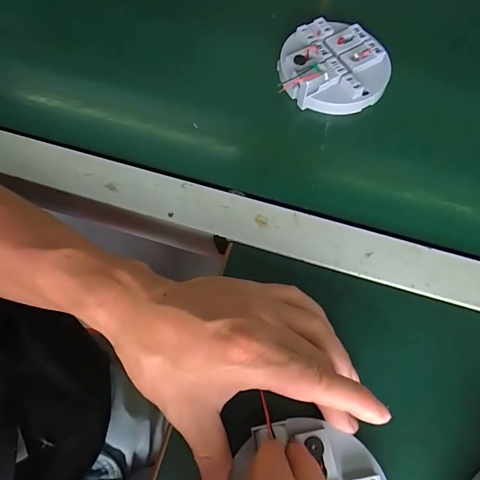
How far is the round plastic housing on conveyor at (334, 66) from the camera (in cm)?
36.0
